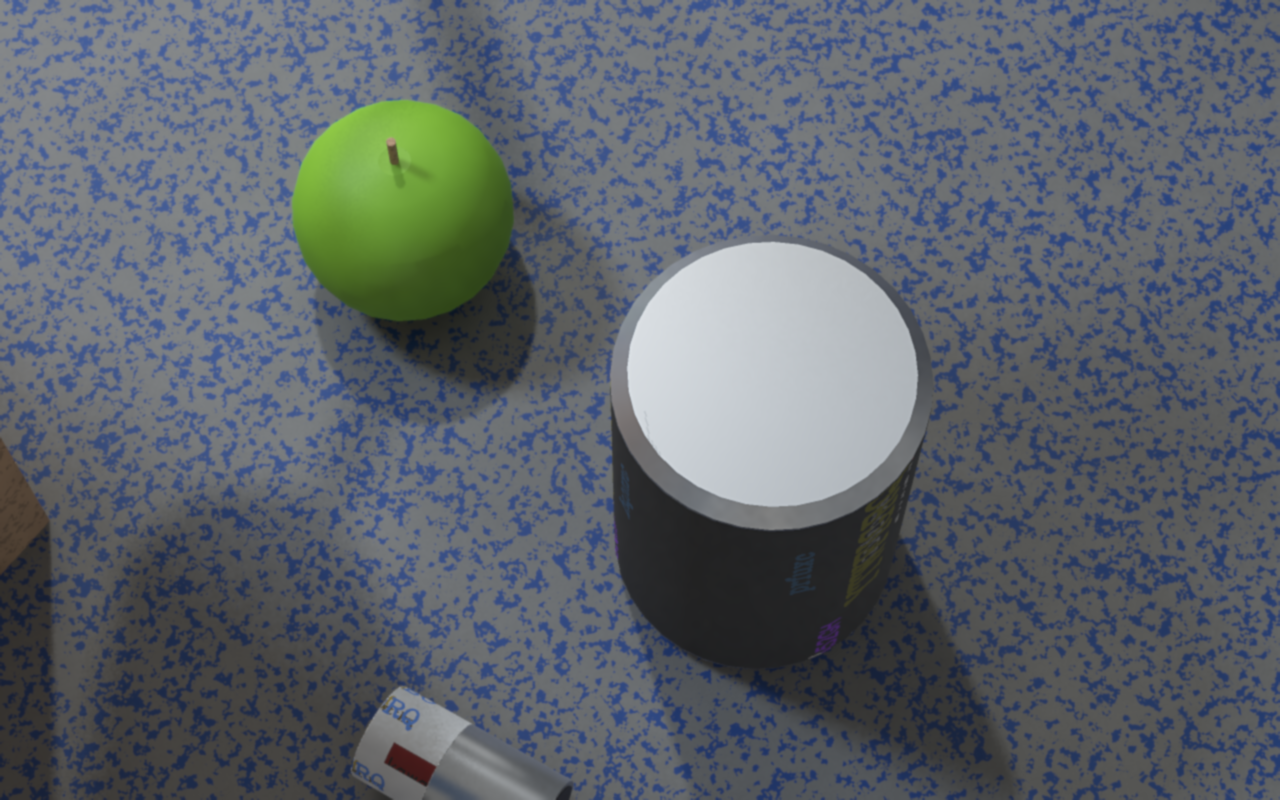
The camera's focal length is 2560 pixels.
How much distance separates the camera from pixel (693, 451)? Use a full sentence.
Looking through the camera, pixel (693, 451) is about 57.4cm away.

Is the distance from the camera to pixel (1200, 393) smaller than the distance from the camera to the can at (764, 447)? Reply YES or NO.
NO

Estimate how far pixel (1202, 47) lies from the can at (764, 447) in the physical scene. Use a full sentence.
The distance from the can at (764, 447) to pixel (1202, 47) is 24.5cm.

What's the camera's distance to pixel (189, 564)? Use a full sentence.
Relative to the camera, pixel (189, 564) sits at a depth of 68.0cm.

